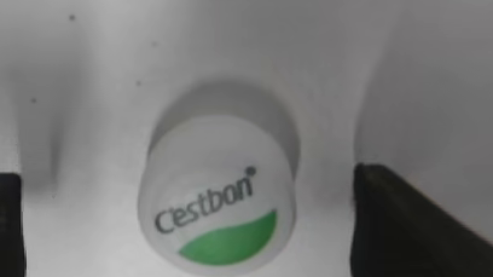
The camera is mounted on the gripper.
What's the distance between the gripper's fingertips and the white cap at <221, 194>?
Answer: 11 millimeters
